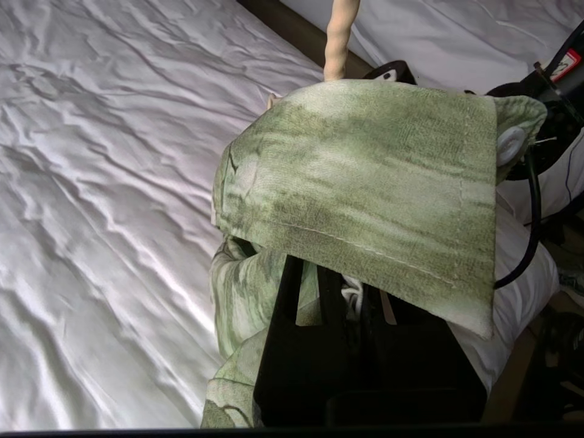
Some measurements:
1. Depth to the spot at x=22, y=39, please. Roughly is fine.
Roughly 0.66 m from the viewpoint.
2. is the spot at x=59, y=394 further away than 0.8 m from cam
Reply YES or NO.
NO.
3. distance from camera to the spot at x=480, y=50? Roughly is fine.
Roughly 1.07 m.
4. What's the camera depth reading for the spot at x=577, y=279? Roughly is fine.
The depth is 1.37 m.
5. Under 0.25 m from the camera, the spot at x=137, y=241? Reply YES or NO.
NO.
6. Is distance camera to the spot at x=517, y=57 smaller than 0.7 m? Reply YES or NO.
NO.
7. Depth estimate for the spot at x=570, y=325, please. Roughly is fine.
Somewhere near 0.54 m.
8. how far the spot at x=577, y=279 from the spot at x=517, y=57
Roughly is fine.
That's roughly 0.84 m.
